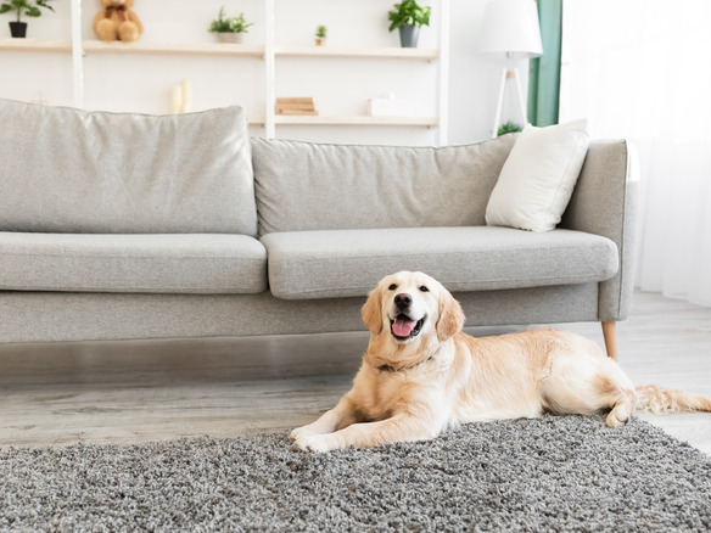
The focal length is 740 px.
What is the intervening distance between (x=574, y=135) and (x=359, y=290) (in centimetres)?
107

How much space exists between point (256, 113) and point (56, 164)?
2.50 m

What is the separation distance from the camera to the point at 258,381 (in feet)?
8.06

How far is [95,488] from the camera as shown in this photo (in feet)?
4.96

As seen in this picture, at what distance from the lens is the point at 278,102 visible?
494 cm

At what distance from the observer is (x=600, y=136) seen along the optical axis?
4844mm

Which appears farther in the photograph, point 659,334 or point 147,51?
point 147,51

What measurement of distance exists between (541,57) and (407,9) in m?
1.08

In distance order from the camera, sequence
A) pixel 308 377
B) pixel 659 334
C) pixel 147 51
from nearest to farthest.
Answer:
pixel 308 377 → pixel 659 334 → pixel 147 51

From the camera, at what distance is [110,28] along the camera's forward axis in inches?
185

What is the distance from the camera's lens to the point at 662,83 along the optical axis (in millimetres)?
4238

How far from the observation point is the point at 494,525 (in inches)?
53.9

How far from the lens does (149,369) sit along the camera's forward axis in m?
2.61

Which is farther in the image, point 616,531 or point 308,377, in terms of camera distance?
point 308,377

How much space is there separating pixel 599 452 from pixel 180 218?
1693 millimetres

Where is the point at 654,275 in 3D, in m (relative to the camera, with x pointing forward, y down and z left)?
(4.36, 0.05, -1.76)

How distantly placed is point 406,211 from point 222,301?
1.01 metres

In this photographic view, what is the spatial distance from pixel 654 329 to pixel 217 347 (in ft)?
6.25

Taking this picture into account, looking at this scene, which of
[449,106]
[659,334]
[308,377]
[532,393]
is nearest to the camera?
[532,393]

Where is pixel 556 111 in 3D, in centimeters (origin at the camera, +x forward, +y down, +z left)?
(532, -111, -145)

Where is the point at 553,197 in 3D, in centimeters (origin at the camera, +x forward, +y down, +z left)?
(267, -25, -71)

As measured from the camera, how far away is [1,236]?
225 cm

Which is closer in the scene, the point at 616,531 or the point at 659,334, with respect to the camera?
the point at 616,531
